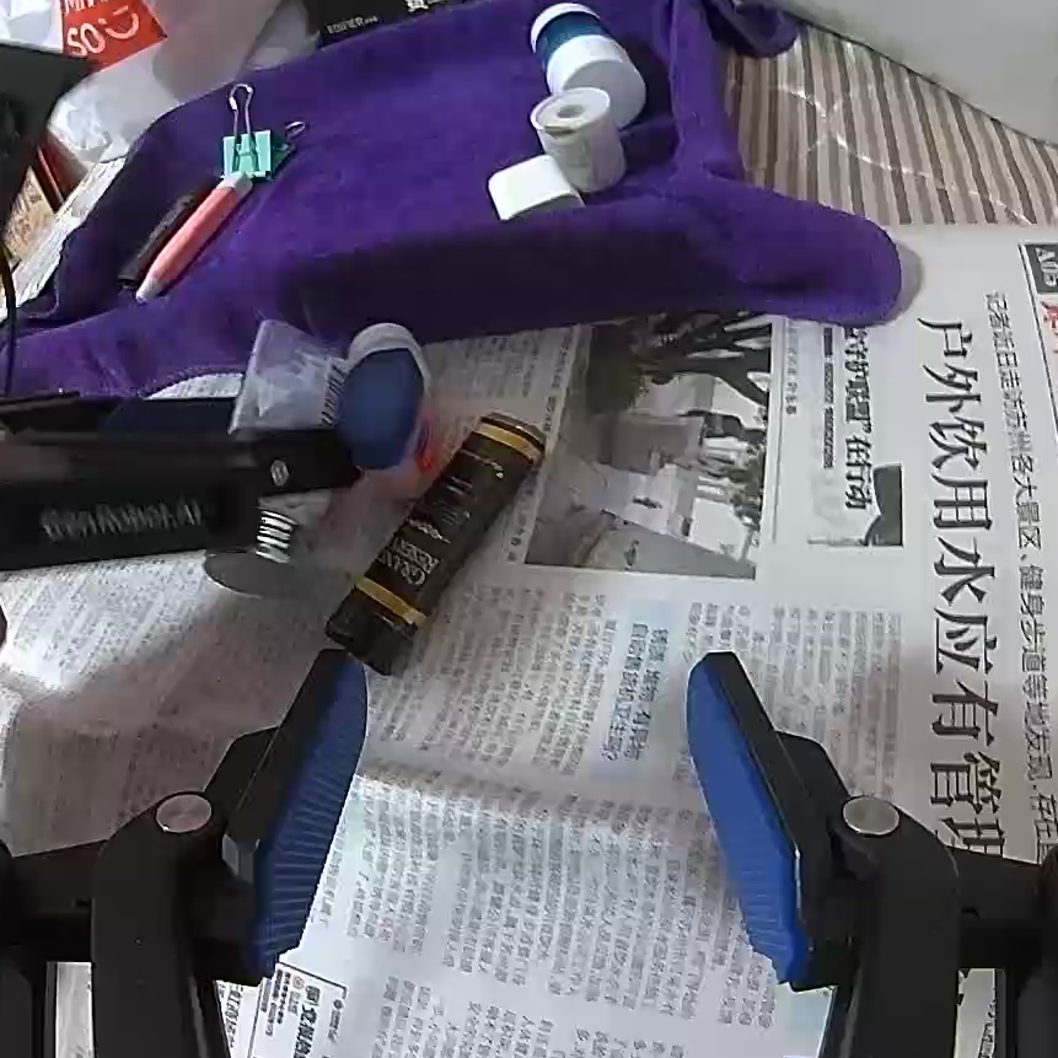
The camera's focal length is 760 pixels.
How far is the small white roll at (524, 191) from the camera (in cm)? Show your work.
Real size ≈ 2.5 cm
Opposite edges: (493, 202), (566, 178)
Apparent size = √((566 - 493)² + (202 - 178)²) = 77 px
Distance = focal length · real size / apparent size = 760 · 2.5 / 77 = 24.7 cm
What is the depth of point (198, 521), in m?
0.157
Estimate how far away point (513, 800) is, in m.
0.147
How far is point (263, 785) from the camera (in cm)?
8.2
